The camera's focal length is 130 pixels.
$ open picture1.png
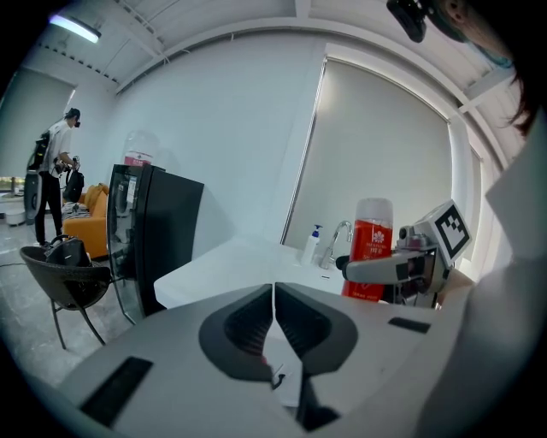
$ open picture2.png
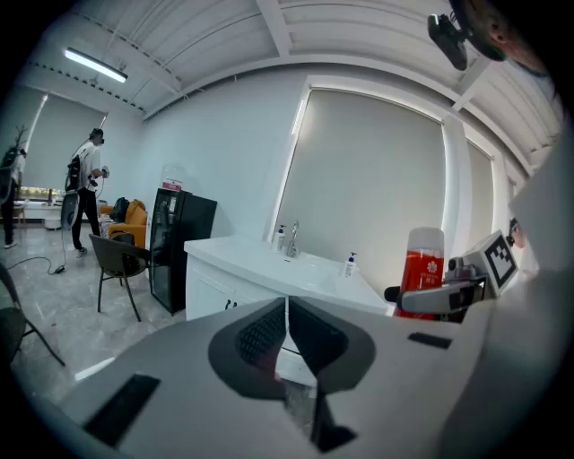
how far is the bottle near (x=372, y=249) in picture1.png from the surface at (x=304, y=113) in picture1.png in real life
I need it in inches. 31.3 inches.
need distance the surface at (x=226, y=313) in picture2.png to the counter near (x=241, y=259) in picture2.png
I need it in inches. 22.9 inches.
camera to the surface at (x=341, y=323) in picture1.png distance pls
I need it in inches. 1.8 inches.
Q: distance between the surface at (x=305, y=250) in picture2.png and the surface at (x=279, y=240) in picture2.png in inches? 12.5 inches.
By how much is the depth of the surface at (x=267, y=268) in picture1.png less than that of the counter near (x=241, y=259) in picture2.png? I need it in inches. 6.2 inches.
